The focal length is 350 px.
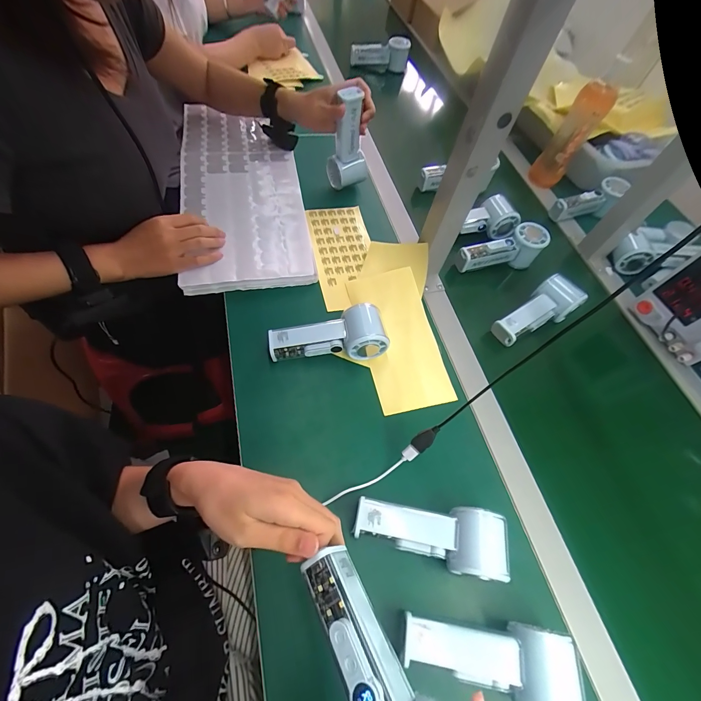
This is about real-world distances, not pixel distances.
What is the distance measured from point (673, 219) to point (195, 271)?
84.7cm

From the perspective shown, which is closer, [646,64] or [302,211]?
[302,211]

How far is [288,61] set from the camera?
2.973ft

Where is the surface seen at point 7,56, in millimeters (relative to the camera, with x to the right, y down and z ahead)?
(-290, -248, 293)

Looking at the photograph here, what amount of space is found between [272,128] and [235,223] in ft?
0.82

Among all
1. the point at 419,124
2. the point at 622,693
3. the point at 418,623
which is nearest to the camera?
the point at 418,623

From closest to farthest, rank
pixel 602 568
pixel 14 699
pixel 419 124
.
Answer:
pixel 14 699
pixel 602 568
pixel 419 124

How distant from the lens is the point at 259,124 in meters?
0.67

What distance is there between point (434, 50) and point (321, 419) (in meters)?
1.27

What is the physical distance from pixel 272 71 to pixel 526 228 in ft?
2.67

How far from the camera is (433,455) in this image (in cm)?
42.7

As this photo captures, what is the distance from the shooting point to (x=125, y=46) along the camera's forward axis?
461 mm

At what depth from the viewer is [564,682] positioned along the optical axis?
29.0 centimetres

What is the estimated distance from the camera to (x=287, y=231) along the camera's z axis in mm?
584

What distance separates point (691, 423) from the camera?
2.078 ft

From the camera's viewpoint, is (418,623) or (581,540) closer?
(418,623)

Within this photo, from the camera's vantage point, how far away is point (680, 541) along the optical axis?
62.3cm

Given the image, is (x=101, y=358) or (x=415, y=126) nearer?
(x=101, y=358)

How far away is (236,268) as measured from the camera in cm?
51.5

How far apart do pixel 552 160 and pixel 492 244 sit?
30.5 centimetres

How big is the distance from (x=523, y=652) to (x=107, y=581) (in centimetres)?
35.5

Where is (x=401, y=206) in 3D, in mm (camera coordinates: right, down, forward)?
(114, -323, 781)

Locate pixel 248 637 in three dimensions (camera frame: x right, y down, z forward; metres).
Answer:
(-0.130, 0.366, 0.443)
